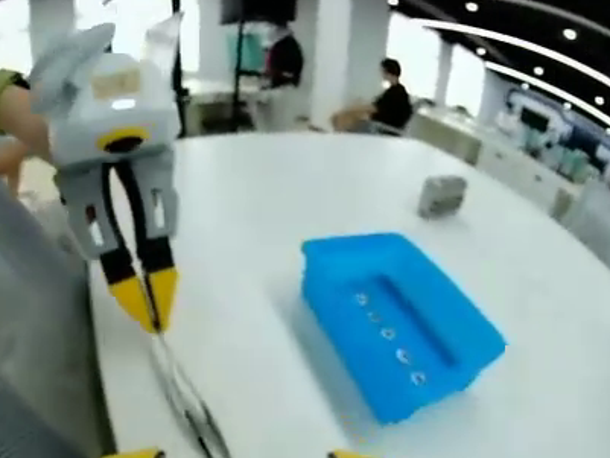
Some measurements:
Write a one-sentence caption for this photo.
A gripper with yellow-tipped fingers is above a white table that has a blue tray on it, in a bright office-like room.
Please give distance of the spot at pixel column 343, row 69 from the tweezers seen at column 192, row 417. Measure in m.
Looks like 3.99 metres.
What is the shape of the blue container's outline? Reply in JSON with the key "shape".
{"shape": "rectangular"}
Find the distance between the spot at pixel column 429, row 70 and the spot at pixel column 210, row 236. Measure in m.
Best guess: 5.84 metres.
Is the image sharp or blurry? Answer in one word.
Blurry
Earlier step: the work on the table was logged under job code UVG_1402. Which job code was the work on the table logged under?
The work was logged under job code UVG_1402.
